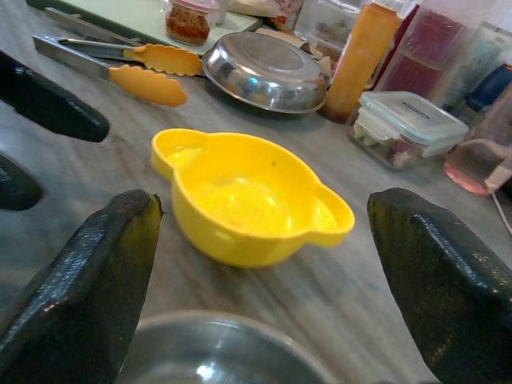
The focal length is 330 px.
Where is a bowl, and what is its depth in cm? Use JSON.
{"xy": [248, 196], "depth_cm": 25.5}
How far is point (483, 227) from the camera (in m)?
0.35
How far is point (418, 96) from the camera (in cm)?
43.4
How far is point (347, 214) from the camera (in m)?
0.21
